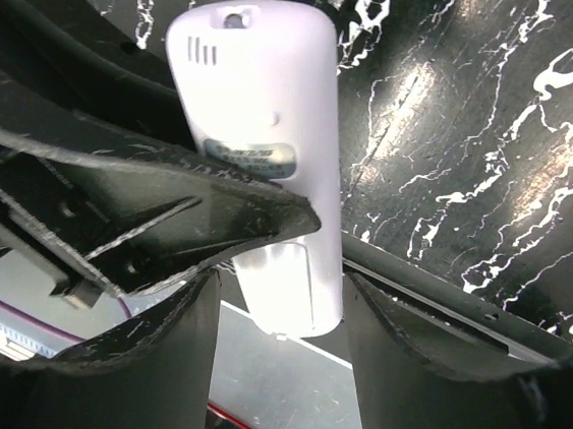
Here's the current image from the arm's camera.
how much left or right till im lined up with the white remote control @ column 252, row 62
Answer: 0.5 cm left
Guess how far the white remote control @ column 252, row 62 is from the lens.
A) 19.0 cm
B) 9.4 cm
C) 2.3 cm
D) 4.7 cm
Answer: B)
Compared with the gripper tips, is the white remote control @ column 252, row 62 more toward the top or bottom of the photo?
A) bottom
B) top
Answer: B)
